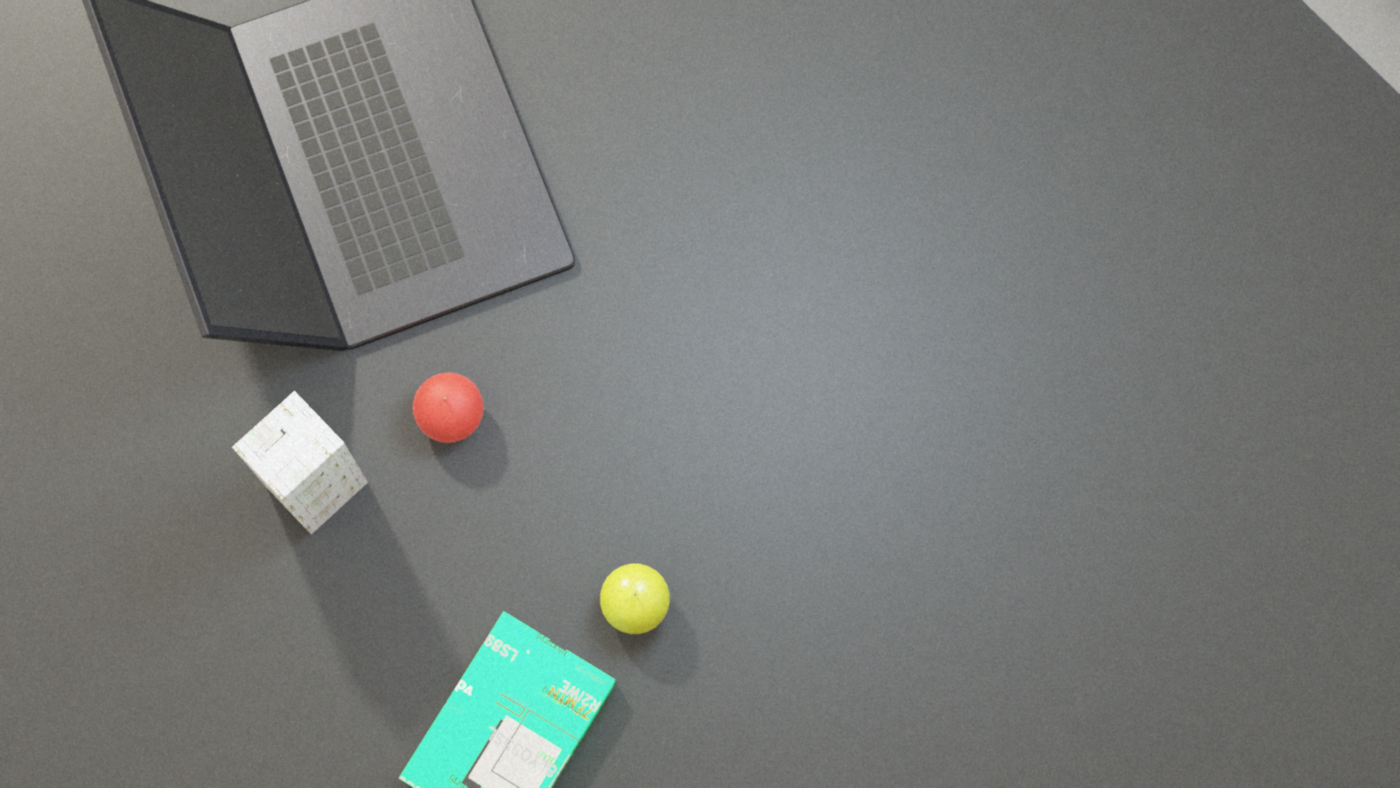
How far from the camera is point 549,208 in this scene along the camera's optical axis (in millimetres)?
2079

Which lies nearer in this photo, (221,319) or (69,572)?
(221,319)

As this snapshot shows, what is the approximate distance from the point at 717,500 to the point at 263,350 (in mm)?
466

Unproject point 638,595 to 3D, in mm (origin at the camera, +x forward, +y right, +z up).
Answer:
(1945, -57, -187)

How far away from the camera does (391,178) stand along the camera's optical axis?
207.9cm

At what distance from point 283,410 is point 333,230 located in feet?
0.91

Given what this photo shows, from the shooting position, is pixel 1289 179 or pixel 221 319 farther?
pixel 1289 179

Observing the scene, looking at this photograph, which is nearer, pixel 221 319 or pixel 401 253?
pixel 221 319

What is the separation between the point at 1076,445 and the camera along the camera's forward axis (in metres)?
2.06

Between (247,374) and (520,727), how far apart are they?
43.7cm

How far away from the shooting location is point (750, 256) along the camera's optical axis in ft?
6.85

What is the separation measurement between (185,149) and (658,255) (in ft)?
1.53

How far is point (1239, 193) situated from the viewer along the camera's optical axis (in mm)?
2124

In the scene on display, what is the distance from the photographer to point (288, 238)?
2028 mm

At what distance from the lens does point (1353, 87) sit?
2.15 metres

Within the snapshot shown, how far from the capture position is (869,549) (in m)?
2.02

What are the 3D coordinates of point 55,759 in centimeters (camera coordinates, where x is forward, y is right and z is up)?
(194.9, -59.8, -33.9)
